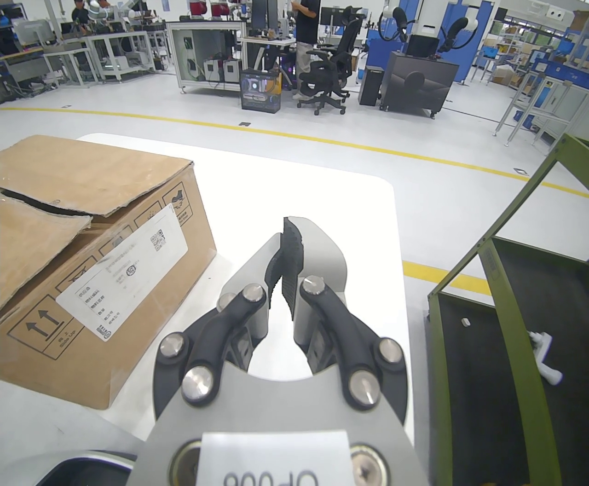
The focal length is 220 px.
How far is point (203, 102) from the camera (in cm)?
289.0
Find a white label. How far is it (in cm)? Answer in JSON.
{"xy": [105, 296], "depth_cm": 18.7}
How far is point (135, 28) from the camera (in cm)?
341.6
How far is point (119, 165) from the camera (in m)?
0.24
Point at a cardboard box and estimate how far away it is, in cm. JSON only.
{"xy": [105, 230], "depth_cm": 17.6}
